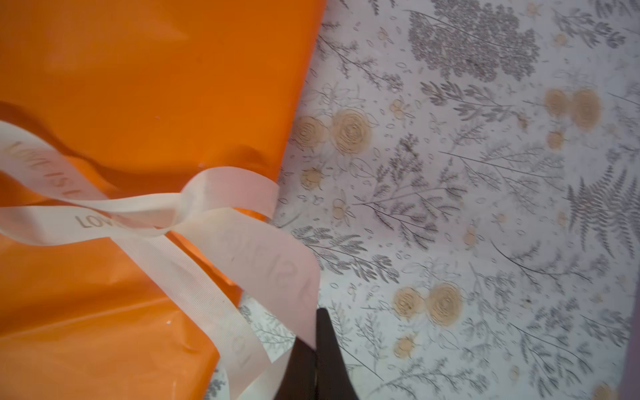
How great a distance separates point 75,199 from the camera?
0.458 ft

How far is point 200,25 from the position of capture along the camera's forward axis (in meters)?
0.161

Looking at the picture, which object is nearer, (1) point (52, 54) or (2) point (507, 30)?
(1) point (52, 54)

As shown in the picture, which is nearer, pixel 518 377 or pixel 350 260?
pixel 350 260

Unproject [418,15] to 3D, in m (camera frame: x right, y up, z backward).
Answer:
(0.102, 0.167, -0.223)

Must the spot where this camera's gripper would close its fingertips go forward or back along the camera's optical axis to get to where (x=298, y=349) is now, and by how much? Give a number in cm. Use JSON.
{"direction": "back", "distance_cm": 2.3}

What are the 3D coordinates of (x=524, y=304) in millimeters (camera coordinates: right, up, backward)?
(220, -109, -236)

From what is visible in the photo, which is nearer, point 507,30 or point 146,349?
point 146,349

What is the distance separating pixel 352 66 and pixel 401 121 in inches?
2.61

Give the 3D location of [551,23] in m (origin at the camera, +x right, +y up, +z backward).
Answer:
(0.262, 0.179, -0.250)

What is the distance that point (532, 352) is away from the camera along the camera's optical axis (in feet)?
0.776

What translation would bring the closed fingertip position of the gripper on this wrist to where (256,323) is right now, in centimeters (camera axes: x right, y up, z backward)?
(-5.0, -5.2, -9.7)

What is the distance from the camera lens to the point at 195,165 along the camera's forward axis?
15.9cm

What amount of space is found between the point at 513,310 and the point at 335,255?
200 millimetres

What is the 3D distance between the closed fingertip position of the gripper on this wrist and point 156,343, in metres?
0.128

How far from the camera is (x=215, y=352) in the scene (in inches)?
6.37

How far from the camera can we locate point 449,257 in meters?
0.223

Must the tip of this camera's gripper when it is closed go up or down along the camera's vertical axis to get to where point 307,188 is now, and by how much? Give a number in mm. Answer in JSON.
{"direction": "up", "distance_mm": 56}

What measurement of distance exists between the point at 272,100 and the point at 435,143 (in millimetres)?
161

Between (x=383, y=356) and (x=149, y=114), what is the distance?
0.270m

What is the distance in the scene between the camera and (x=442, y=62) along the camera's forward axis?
22.6 cm

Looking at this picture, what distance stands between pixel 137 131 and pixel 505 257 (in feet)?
1.135

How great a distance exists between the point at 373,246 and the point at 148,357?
0.610 feet

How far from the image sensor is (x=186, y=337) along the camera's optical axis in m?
0.155

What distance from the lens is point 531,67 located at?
24.4cm

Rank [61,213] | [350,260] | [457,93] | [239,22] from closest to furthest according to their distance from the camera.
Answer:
[61,213]
[239,22]
[350,260]
[457,93]

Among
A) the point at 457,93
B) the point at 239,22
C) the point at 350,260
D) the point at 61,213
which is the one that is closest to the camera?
the point at 61,213
